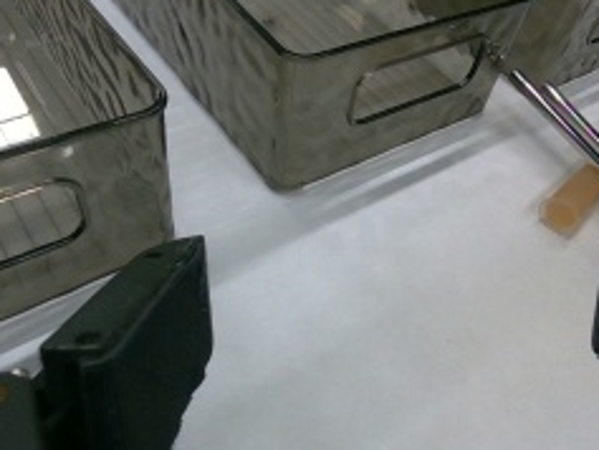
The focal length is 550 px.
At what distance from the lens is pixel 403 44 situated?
9.00 inches

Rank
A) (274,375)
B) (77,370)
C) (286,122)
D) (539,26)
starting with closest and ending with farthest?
(77,370) → (274,375) → (286,122) → (539,26)

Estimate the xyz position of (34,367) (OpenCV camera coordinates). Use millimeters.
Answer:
(-91, 50, 201)

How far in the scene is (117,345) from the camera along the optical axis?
2.70 inches

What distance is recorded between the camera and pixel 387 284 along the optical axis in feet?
0.779

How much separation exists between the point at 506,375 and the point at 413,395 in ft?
0.135

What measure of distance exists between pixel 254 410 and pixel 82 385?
0.140 meters

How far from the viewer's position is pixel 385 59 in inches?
9.06

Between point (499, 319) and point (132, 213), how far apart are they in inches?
6.11

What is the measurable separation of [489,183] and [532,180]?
26mm

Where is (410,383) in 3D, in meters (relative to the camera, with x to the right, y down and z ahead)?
(0.043, 0.061, 0.208)

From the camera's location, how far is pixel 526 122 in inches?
12.71

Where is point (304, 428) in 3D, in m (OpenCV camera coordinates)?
(0.002, 0.072, 0.194)

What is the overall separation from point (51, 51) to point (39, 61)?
0.010m

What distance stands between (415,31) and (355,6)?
0.552 ft

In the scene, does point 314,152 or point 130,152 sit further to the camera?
point 314,152

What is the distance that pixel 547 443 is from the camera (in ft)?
0.643

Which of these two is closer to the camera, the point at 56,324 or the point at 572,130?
the point at 56,324

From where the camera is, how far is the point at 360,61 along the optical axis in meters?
0.223

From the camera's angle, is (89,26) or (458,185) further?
(458,185)

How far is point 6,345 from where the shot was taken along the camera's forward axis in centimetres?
20.5

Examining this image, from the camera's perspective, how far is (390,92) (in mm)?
321

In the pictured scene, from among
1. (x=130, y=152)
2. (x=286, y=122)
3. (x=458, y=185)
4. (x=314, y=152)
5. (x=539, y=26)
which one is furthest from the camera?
(x=539, y=26)
